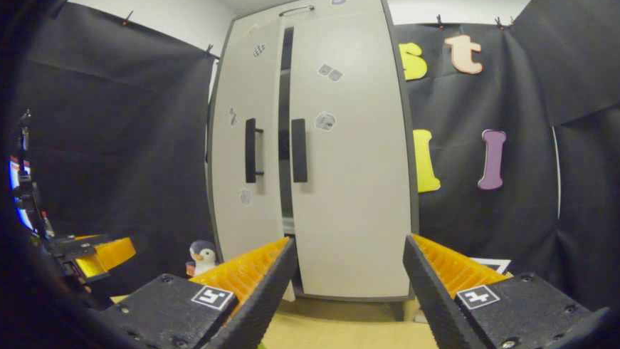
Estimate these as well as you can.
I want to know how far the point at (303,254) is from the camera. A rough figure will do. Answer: roughly 49 centimeters
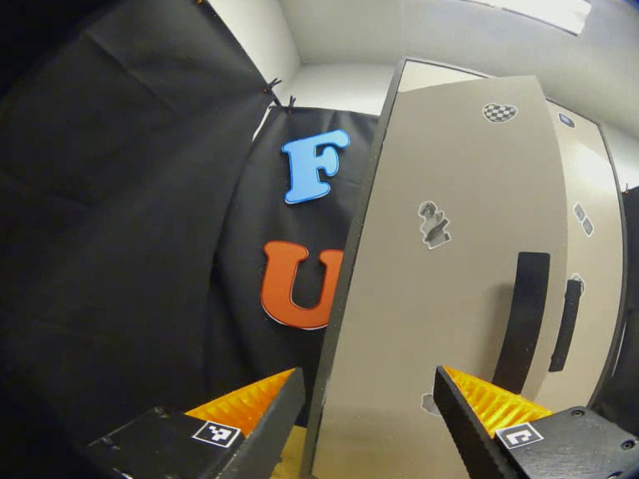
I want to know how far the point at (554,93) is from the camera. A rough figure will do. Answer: roughly 106 centimeters
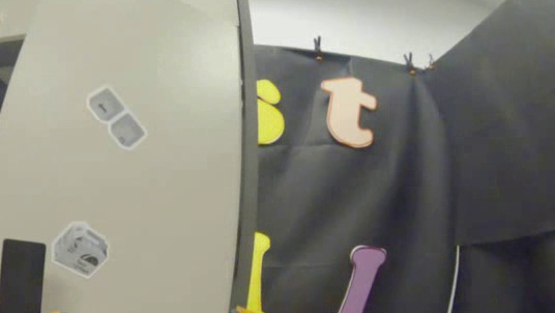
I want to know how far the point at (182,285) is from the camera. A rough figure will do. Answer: roughly 29 centimeters
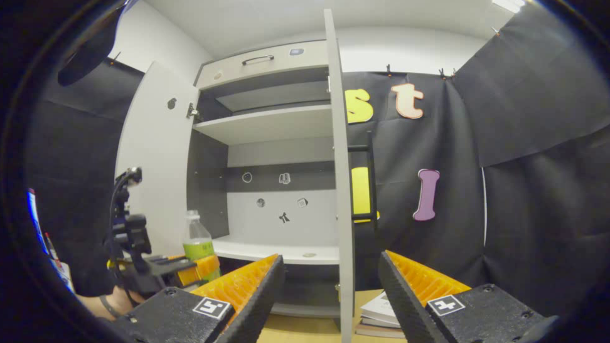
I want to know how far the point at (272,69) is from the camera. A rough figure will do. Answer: roughly 55 centimeters
